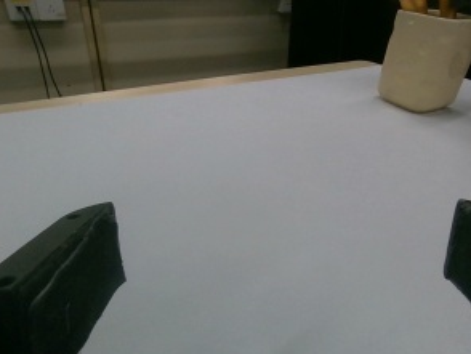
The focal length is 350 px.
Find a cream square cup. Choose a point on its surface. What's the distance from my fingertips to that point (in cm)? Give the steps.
Where the fingertips would meet: at (278, 215), depth: about 11.4 cm
Cream square cup: at (433, 44), depth: about 39.1 cm
Ahead = object depth - fingertip depth = 39.1 - 11.4 = 27.7 cm
Right of the fingertips: about 19.9 cm
Down from the fingertips: about -17.6 cm
Total distance = sqrt(ahead^2 + right^2 + down^2) = sqrt(27.7^2 + 19.9^2 + (-17.6)^2) = 38.4 cm
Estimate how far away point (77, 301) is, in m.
0.069
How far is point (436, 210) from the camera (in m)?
0.266
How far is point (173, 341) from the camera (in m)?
0.163
